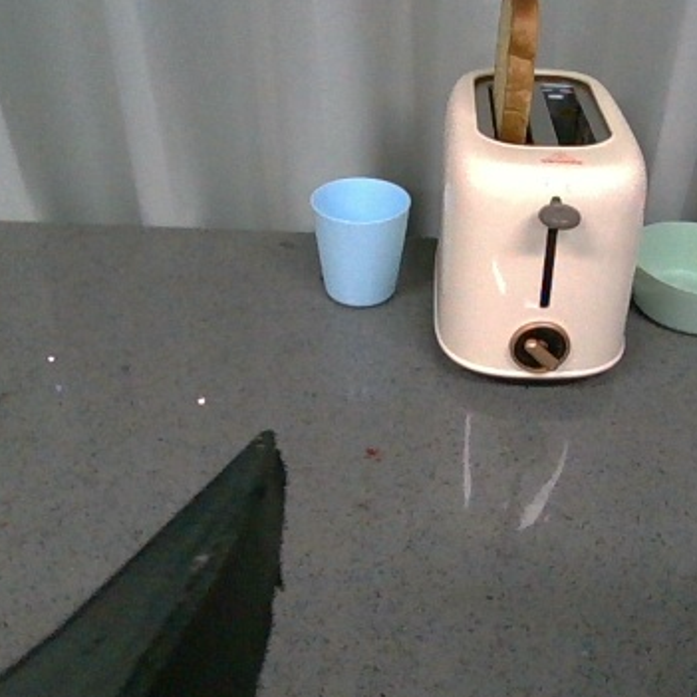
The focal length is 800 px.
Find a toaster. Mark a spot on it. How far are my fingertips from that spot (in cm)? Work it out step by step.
Where the fingertips would meet: at (491, 460), depth ≈ 10.2 cm
Toaster: at (545, 213), depth ≈ 45.9 cm
Ahead = object depth − fingertip depth = 45.9 − 10.2 = 35.7 cm
Right of the fingertips ≈ 6.2 cm
Down from the fingertips ≈ -6.8 cm
Total distance = √(ahead² + right² + down²) = √(35.7² + 6.2² + (-6.8)²) = 36.9 cm
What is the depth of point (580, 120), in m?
0.60
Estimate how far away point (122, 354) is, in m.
0.58
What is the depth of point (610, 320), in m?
0.54
